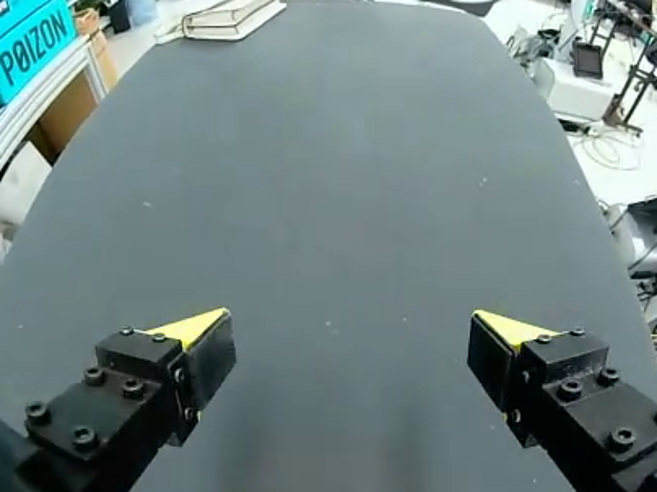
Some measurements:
**Question:** The bag @ [230, 12] is how far from the camera?
[A] 488 mm [B] 115 mm [C] 186 mm [D] 301 mm
**Answer:** A

**Question:** The point at [438, 397] is how far from the camera?
[A] 221 mm [B] 405 mm
**Answer:** A

**Question:** The point at [446, 263] is how far from the camera?
[A] 95 mm [B] 162 mm [C] 279 mm
**Answer:** C

**Question:** The point at [130, 30] is how far from the camera?
[A] 1510 mm [B] 2568 mm [C] 4366 mm
**Answer:** B

**Question:** The point at [405, 358] is how far from the camera?
[A] 238 mm [B] 136 mm [C] 417 mm
**Answer:** A

**Question:** The point at [173, 114] is how far from the camera?
[A] 1275 mm [B] 223 mm [C] 398 mm [D] 713 mm
**Answer:** C

**Question:** Distance of the point at [391, 371] from the lens?
[A] 503 mm [B] 234 mm [C] 1081 mm
**Answer:** B

**Question:** How far away does the point at [270, 304] sit from the point where this was shot?
[A] 449 mm [B] 154 mm [C] 263 mm
**Answer:** C

